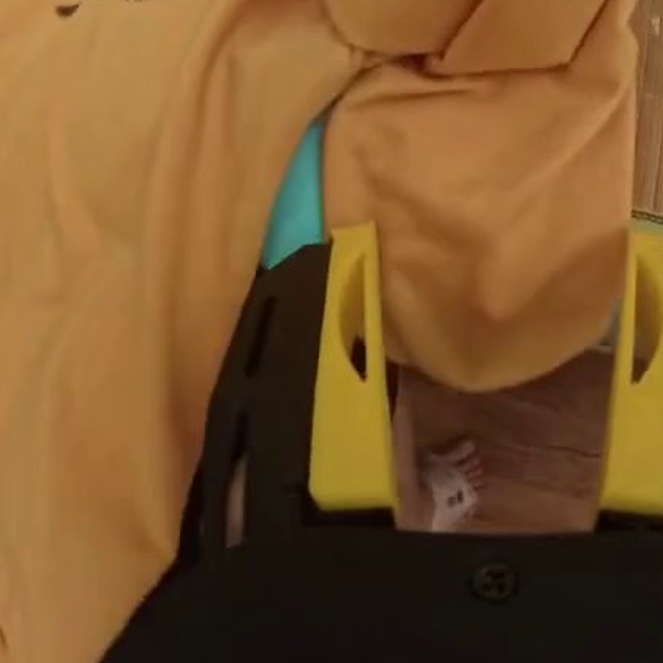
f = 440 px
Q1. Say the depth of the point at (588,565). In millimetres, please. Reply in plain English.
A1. The point at (588,565) lies at roughly 46mm from the camera.

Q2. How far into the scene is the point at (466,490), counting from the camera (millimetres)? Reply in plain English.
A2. The camera sees the point at (466,490) at a depth of 684mm.

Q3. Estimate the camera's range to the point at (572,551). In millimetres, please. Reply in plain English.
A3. The depth of the point at (572,551) is 48mm.

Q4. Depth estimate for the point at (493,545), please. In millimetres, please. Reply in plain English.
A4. From the look of it, the point at (493,545) is 52mm from the camera.

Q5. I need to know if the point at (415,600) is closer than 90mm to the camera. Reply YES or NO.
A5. YES

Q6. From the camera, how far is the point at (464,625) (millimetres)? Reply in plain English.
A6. The photo places the point at (464,625) at a depth of 46mm.

